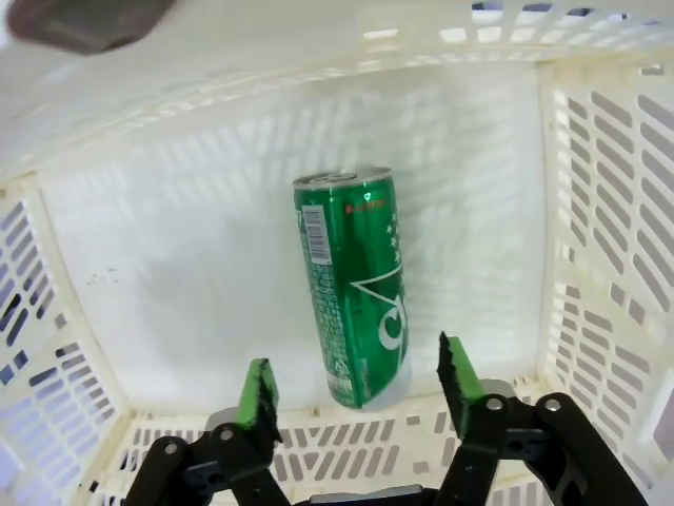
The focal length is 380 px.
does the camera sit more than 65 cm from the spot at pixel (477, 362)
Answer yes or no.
No.
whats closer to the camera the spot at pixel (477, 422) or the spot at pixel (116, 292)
It's the spot at pixel (477, 422).
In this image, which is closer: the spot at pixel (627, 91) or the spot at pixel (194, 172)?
The spot at pixel (627, 91) is closest.
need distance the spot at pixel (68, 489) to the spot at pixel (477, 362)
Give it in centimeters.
Looks like 33.0 cm.
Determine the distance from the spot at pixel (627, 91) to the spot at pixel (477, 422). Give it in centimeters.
Approximately 14.6 cm.
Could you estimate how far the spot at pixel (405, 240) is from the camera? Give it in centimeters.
Close to 23.3 cm.
